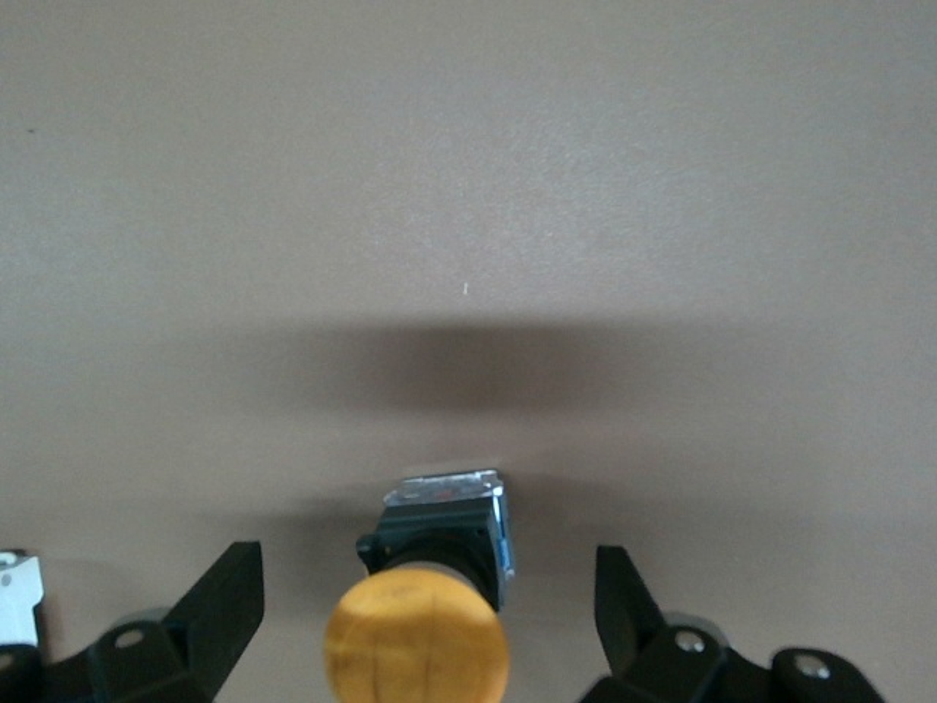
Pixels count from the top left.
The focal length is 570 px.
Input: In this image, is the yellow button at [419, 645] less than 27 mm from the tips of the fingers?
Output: No.
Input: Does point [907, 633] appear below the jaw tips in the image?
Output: Yes.
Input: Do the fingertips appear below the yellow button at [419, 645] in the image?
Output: No.
